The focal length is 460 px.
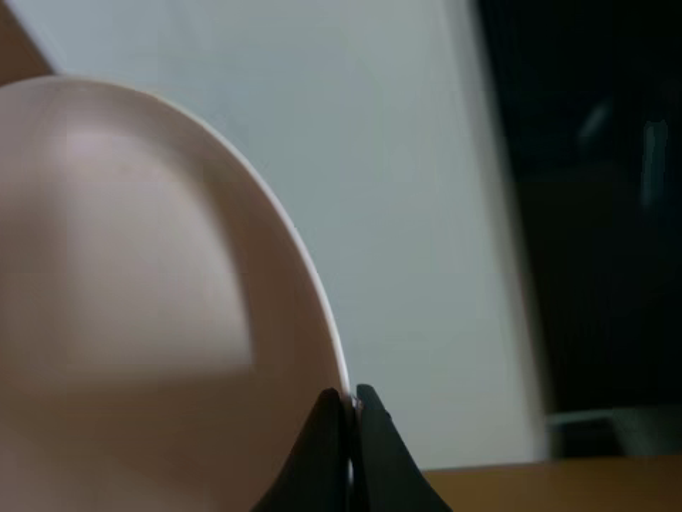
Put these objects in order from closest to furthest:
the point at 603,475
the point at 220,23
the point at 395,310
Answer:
the point at 220,23 < the point at 395,310 < the point at 603,475

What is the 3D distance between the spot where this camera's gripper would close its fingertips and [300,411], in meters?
0.020

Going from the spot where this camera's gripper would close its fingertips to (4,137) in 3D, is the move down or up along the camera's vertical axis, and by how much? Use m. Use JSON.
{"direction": "up", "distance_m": 0.066}

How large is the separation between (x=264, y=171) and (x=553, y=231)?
0.396m

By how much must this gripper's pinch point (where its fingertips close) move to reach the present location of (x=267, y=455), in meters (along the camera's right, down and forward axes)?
(-0.017, 0.015, 0.019)

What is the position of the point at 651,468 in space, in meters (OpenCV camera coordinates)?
(0.505, 0.346, 0.750)

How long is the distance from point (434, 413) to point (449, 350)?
156 mm

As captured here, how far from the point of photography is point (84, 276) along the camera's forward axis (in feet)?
0.415

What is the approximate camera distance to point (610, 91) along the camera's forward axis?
0.507 meters

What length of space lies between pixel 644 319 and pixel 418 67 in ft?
1.881

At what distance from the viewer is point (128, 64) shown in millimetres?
401

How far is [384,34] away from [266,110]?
12.2 cm

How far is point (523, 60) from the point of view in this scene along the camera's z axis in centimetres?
49.5

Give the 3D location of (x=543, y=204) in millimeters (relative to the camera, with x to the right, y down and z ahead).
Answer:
(260, -67, 594)

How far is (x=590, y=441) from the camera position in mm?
800

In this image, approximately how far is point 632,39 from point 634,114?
0.285ft

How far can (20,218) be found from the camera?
4.91 inches

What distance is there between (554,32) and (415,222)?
243 mm

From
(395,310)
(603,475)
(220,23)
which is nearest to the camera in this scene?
(220,23)

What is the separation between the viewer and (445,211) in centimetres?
48.0

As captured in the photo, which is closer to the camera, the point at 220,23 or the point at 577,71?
the point at 220,23

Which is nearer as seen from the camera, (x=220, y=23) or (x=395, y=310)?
(x=220, y=23)

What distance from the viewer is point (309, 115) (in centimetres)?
41.9

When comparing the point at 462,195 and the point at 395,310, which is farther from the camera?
the point at 395,310

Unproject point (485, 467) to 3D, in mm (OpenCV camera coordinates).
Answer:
(256, 375, 820)

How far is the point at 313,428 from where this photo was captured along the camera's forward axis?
7.4 centimetres

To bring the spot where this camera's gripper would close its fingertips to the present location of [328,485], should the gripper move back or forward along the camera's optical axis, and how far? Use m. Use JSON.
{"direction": "back", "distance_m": 0.035}
